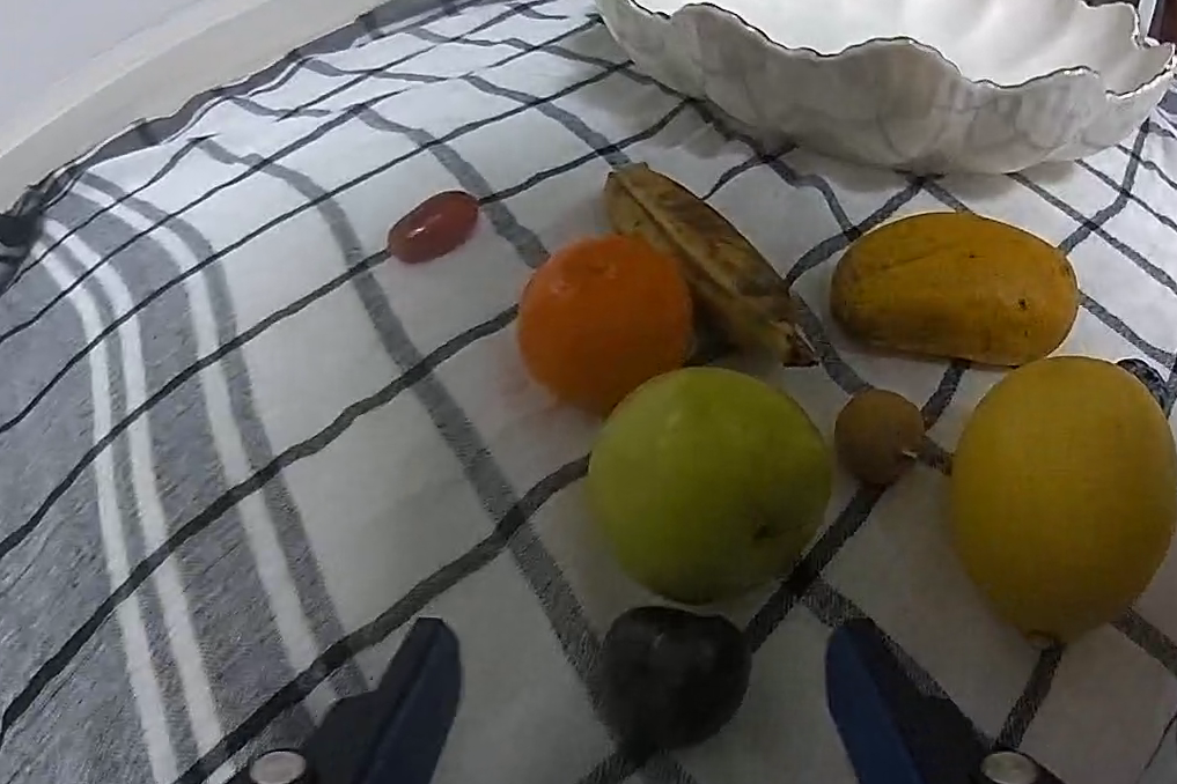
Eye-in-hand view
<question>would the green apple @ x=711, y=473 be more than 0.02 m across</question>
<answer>yes</answer>
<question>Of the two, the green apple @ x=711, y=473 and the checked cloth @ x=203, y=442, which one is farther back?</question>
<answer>the checked cloth</answer>
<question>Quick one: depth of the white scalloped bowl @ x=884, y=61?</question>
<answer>~0.183 m</answer>
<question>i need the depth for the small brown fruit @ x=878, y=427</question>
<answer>~0.161 m</answer>
